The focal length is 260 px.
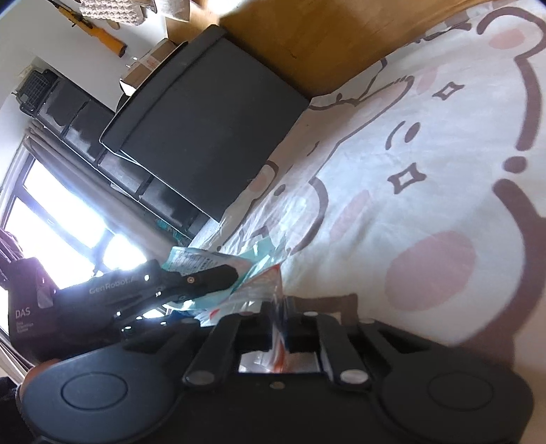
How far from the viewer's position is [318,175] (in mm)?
304

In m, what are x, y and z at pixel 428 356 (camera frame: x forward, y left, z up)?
(0.055, -0.042, -0.036)

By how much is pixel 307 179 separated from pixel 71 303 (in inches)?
11.27

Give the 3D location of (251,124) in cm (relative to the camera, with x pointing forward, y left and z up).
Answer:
(53.4, 4.7, 20.9)

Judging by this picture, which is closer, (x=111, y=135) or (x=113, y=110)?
(x=111, y=135)

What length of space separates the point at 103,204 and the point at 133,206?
0.238 meters

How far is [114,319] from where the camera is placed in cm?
14.2

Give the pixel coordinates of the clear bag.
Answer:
(260, 293)

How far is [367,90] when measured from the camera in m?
0.354

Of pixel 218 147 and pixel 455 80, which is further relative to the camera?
pixel 218 147

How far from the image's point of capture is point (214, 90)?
50.5 centimetres

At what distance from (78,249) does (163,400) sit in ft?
7.401

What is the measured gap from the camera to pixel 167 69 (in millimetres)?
462

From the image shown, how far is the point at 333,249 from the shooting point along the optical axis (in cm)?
18.0

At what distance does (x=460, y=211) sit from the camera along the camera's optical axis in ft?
0.335

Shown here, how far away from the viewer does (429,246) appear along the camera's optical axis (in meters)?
0.108

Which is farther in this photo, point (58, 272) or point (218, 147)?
point (58, 272)

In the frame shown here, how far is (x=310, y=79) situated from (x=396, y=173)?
0.437m
